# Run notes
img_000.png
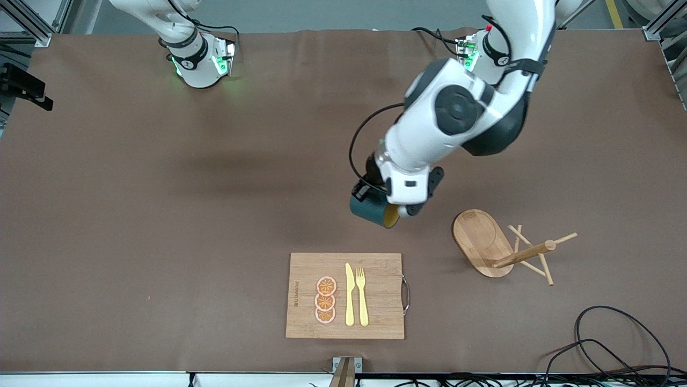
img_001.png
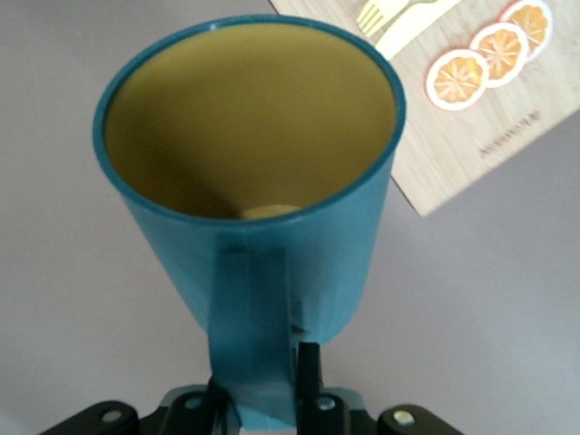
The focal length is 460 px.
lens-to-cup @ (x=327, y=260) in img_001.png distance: 0.12 meters
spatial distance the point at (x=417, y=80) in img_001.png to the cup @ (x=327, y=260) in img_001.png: 0.35 meters
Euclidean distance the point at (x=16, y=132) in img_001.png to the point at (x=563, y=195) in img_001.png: 0.58 meters
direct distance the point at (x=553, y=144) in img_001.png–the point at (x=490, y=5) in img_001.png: 0.18 meters
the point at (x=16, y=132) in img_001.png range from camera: 0.41 meters
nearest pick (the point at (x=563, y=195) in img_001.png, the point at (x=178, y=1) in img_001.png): the point at (x=178, y=1) in img_001.png
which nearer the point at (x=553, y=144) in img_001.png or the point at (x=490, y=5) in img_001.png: the point at (x=490, y=5) in img_001.png
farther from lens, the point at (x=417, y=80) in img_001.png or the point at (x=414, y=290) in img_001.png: the point at (x=414, y=290) in img_001.png
